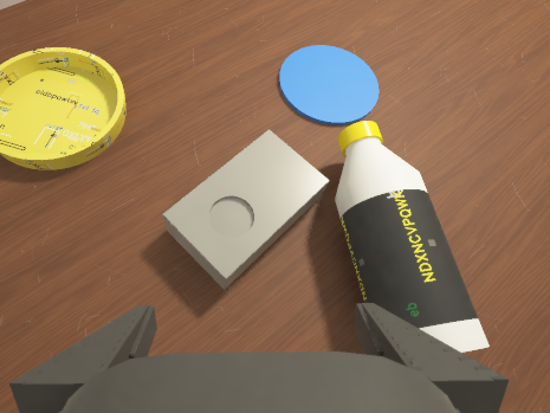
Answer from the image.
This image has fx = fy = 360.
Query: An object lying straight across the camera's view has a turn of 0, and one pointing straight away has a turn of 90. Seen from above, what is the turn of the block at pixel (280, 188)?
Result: approximately 47 degrees
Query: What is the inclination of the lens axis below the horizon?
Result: approximately 63 degrees
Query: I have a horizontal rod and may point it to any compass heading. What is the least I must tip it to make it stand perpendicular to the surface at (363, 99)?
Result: approximately 90 degrees
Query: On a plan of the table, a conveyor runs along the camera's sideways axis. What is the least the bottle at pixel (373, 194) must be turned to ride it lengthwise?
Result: approximately 79 degrees
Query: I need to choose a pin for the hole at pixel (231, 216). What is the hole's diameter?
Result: approximately 3.0 cm
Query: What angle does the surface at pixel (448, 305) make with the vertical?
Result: approximately 88 degrees
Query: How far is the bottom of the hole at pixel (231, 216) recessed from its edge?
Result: approximately 0.3 cm
